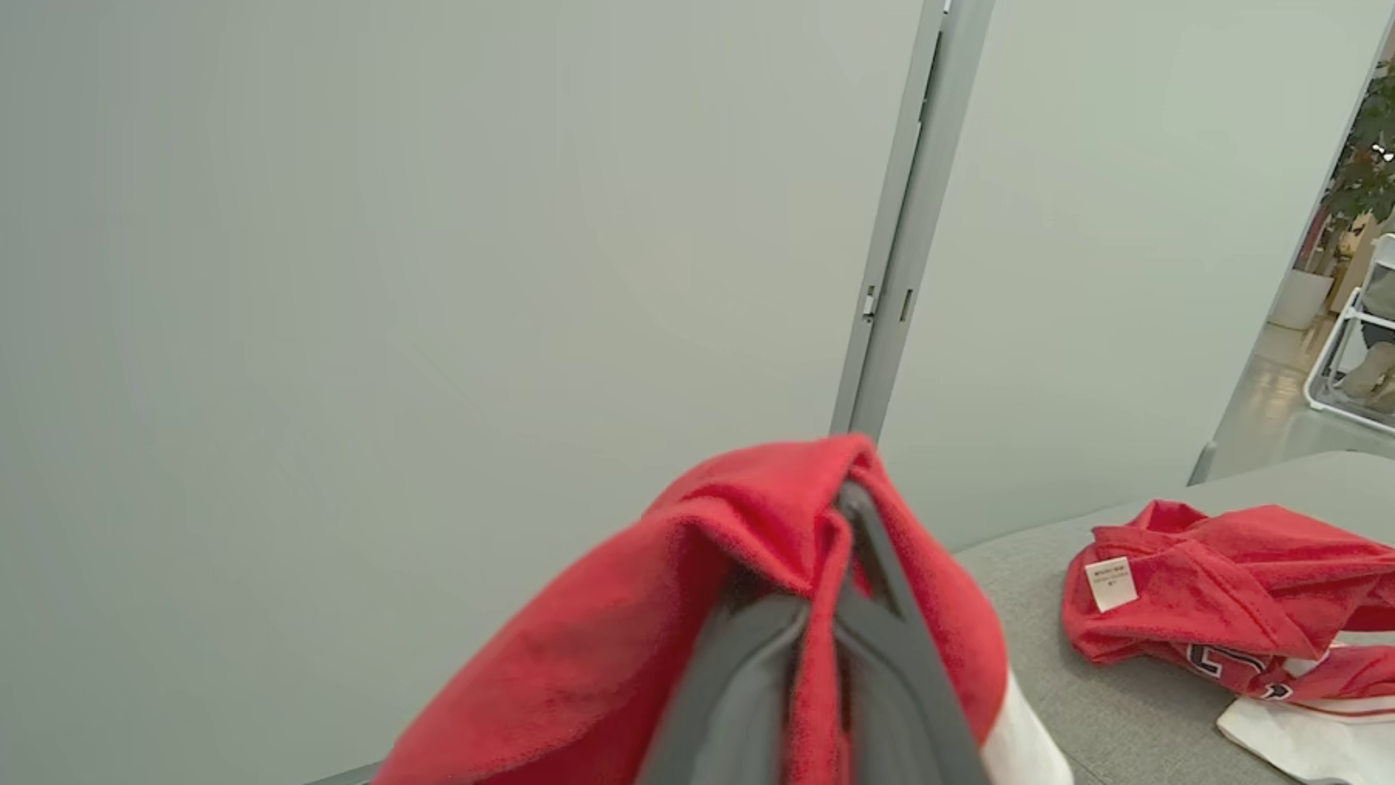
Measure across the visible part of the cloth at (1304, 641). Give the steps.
Physical span ≈ 13.7 cm
Edges: (1242, 745), (1366, 540)
Span in the image = √((1366 − 1242)² + (745 − 540)²) = 240 px
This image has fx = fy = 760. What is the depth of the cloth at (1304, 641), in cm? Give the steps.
Depth = focal length × physical span ÷ span in the image = 760 × 13.7 ÷ 240 = 43.4 cm
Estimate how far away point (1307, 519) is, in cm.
46.5
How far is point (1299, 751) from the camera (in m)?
0.421
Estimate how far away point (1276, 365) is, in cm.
403.0
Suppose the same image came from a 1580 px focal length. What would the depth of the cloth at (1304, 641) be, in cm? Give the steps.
Depth = focal length × physical span ÷ span in the image = 1580 × 13.7 ÷ 240 = 90.2 cm
